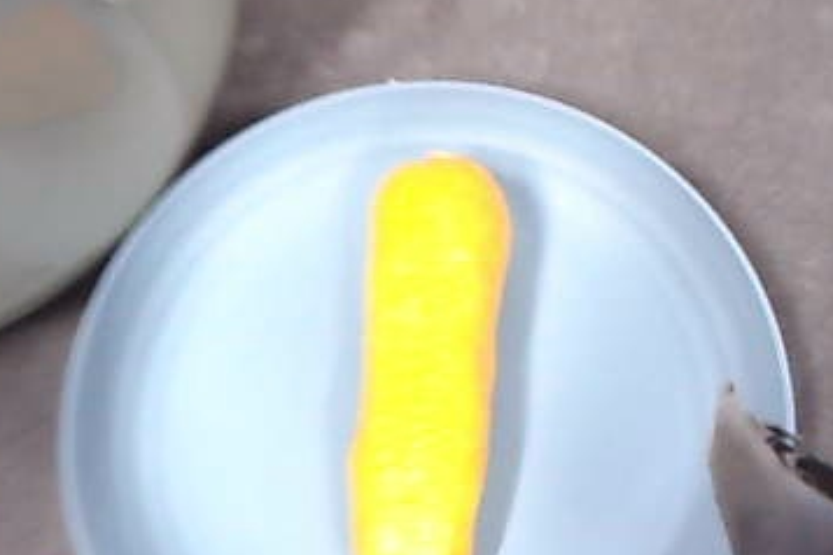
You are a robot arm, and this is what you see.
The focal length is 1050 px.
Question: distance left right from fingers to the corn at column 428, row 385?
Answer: Right: 19 mm

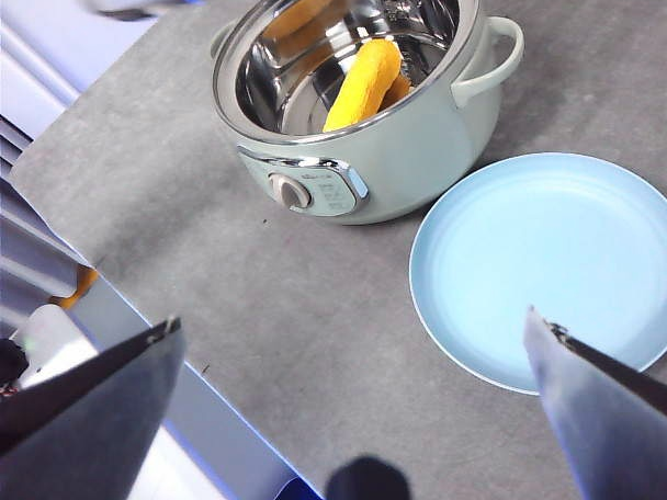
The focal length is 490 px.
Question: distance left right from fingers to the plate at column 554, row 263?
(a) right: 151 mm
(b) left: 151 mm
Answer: (a) right: 151 mm

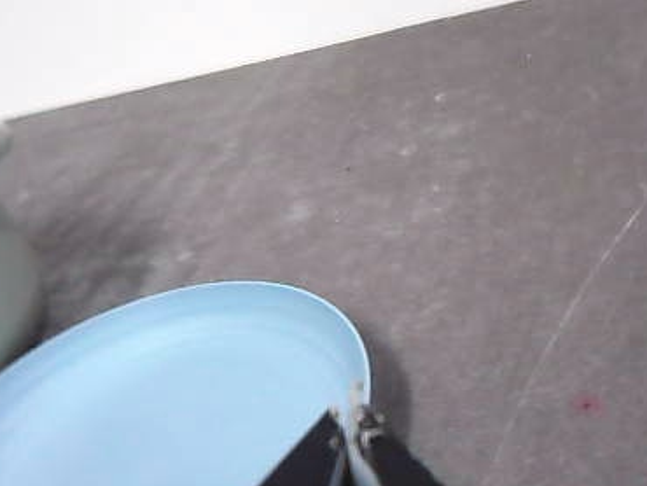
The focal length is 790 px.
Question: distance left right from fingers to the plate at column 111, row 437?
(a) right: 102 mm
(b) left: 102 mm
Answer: (b) left: 102 mm

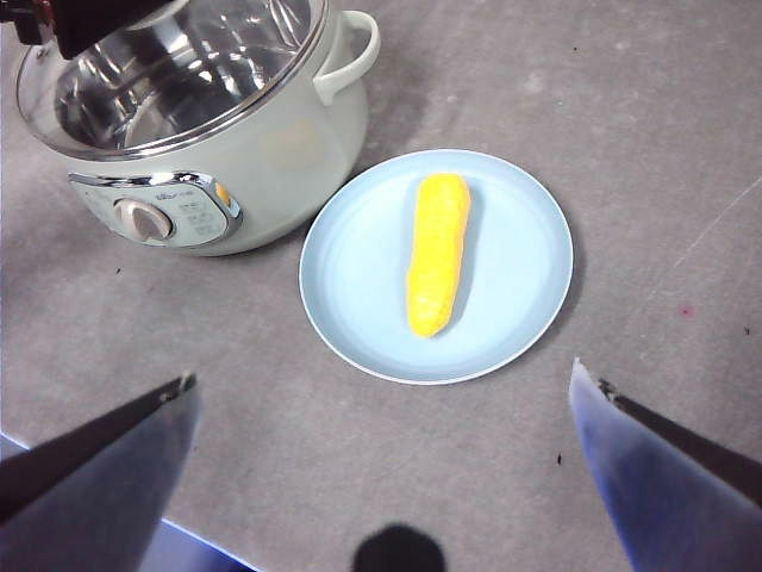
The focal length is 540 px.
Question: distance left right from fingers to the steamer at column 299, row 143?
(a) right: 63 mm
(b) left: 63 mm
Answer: (b) left: 63 mm

